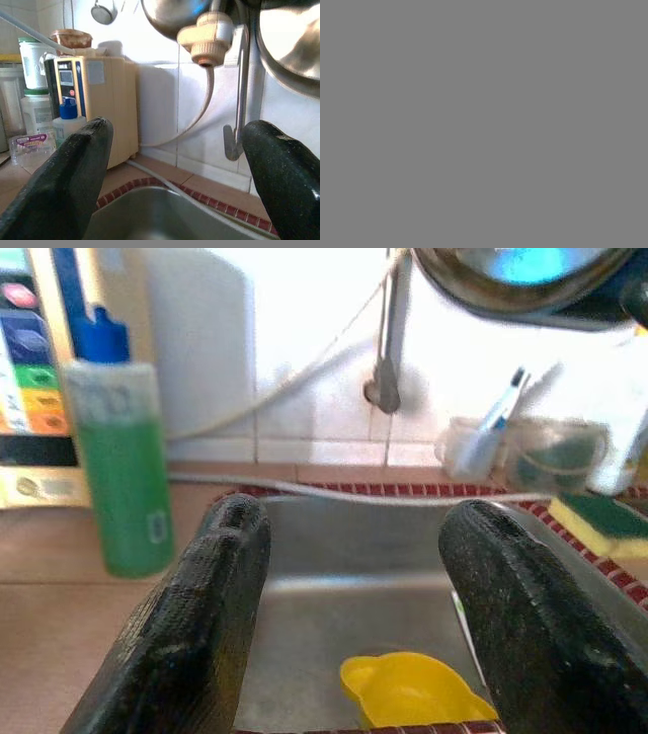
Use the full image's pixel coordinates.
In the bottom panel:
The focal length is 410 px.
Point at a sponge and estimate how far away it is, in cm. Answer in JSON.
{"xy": [602, 521], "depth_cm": 43.2}
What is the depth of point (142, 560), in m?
0.330
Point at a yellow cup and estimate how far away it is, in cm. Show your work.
Location: (410, 695)
Edges: (345, 692), (468, 685)
Apparent span = √((468 − 345)² + (692 − 685)²) = 123 px
Real span ≈ 11.6 cm
Distance from the camera = focal length × real span ÷ apparent span = 410 × 11.6 ÷ 123 = 38.7 cm
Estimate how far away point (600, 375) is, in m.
0.539
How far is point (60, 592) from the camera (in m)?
0.315
